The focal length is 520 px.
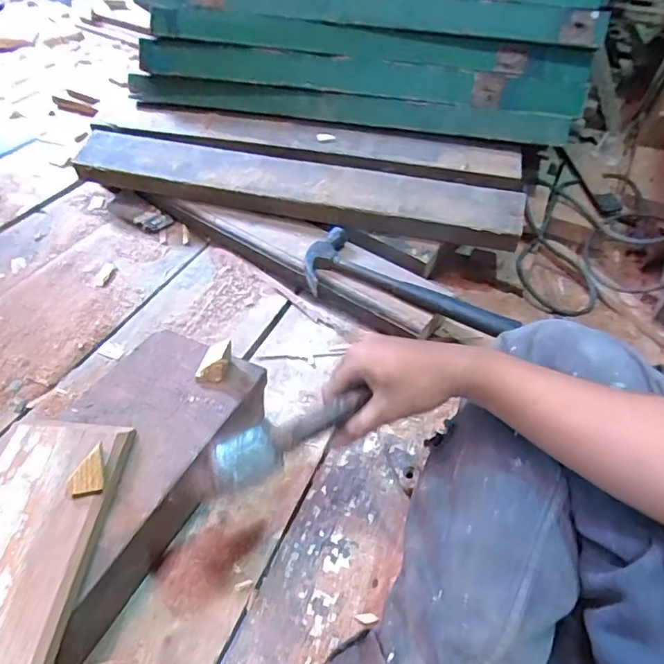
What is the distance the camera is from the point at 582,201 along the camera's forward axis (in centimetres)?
100.5

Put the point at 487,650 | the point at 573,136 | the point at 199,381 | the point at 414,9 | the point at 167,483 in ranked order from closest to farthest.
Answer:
the point at 487,650 → the point at 167,483 → the point at 199,381 → the point at 414,9 → the point at 573,136

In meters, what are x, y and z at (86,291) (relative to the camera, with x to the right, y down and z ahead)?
(-0.372, -0.062, 0.795)

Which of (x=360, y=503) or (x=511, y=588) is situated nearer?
(x=511, y=588)

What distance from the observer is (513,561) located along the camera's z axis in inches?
14.46

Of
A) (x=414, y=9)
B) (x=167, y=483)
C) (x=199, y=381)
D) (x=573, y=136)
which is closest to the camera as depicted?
(x=167, y=483)

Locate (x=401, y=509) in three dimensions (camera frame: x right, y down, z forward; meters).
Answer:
(0.076, 0.192, 0.569)

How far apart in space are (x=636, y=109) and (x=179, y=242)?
1171mm

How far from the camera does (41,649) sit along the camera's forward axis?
35.7cm

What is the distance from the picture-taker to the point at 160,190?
0.915 meters

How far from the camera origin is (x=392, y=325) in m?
0.742

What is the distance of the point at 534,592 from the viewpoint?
37.1 centimetres

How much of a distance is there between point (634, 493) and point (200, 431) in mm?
374

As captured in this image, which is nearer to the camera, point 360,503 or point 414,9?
point 360,503

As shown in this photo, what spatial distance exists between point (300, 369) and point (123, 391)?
0.784 ft

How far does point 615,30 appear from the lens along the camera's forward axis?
1.373 m

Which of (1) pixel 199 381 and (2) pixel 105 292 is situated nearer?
(1) pixel 199 381

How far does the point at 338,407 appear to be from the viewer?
1.401 ft

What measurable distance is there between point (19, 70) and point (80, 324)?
1.080 metres

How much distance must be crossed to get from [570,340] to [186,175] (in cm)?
68.0

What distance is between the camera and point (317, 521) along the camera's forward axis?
55.3cm

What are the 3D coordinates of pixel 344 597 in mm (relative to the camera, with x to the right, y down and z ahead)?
(12, 252, 497)

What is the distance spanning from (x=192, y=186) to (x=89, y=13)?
3.474 ft
